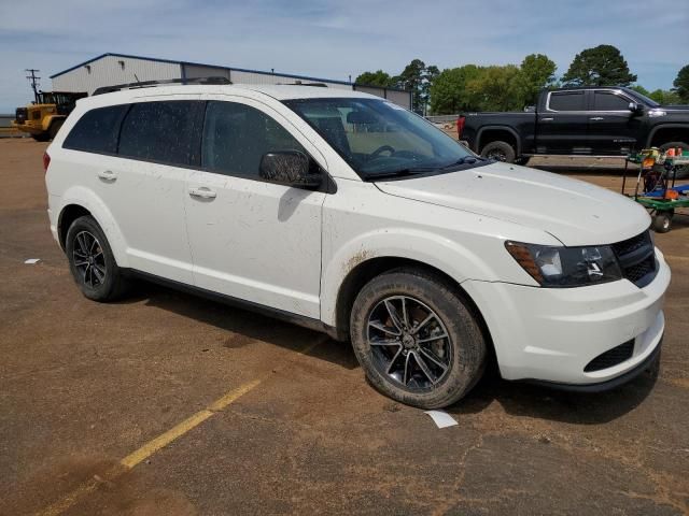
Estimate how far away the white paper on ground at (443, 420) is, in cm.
318.2
